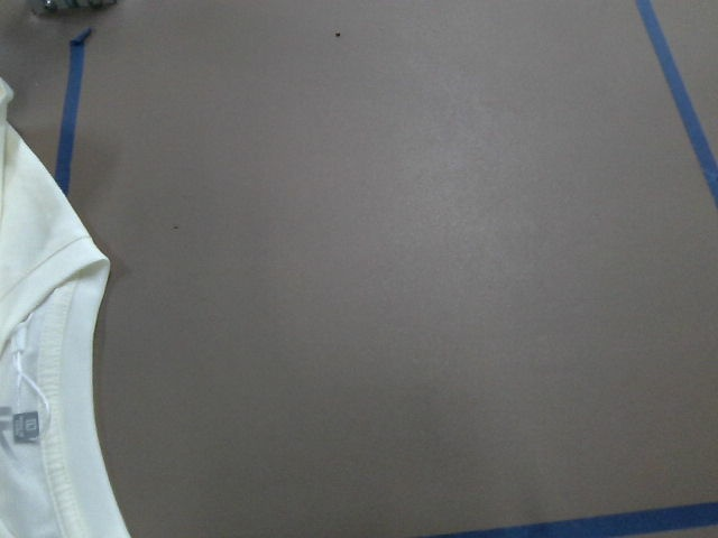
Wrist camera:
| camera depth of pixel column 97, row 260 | 0.314 meters |
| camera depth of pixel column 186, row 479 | 0.262 meters |
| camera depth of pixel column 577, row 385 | 0.260 meters |
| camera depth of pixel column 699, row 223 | 0.285 meters |
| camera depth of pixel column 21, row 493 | 0.267 meters |
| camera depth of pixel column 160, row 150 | 0.339 meters |
